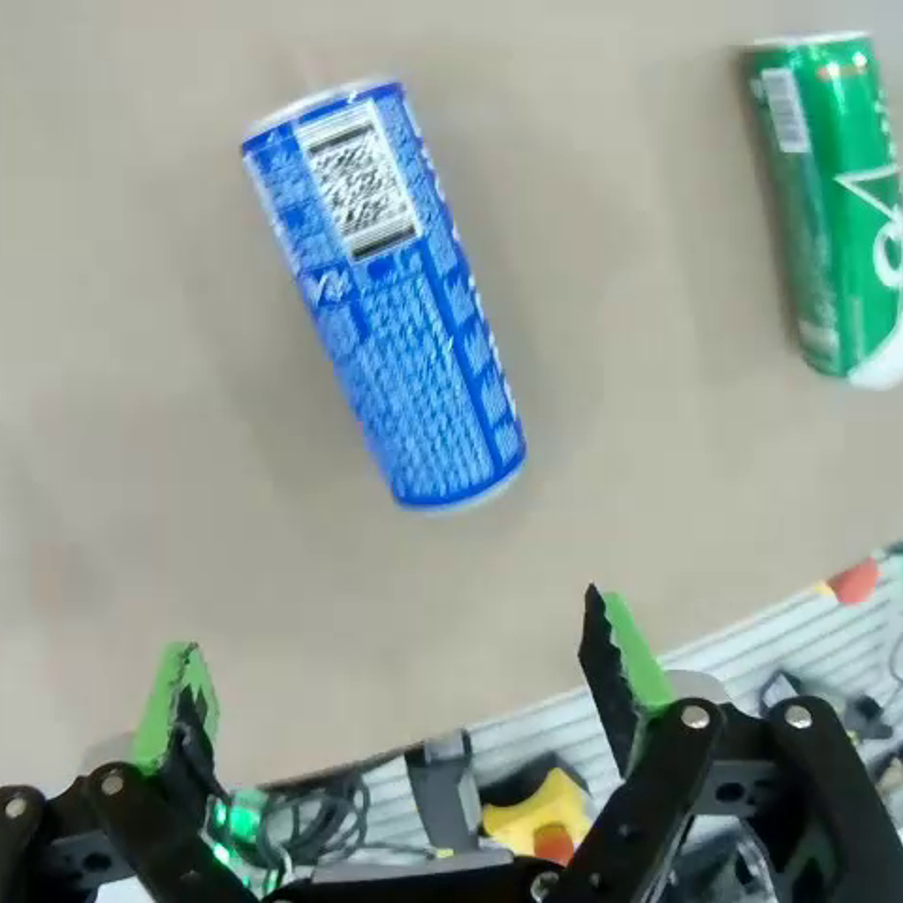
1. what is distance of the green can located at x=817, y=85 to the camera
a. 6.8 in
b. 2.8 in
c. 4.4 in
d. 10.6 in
a. 6.8 in
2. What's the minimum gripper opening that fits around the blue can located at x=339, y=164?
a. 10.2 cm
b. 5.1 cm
b. 5.1 cm
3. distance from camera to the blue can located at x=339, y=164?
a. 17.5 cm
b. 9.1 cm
a. 17.5 cm
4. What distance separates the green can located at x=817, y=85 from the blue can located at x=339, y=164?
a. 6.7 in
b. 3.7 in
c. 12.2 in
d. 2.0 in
a. 6.7 in
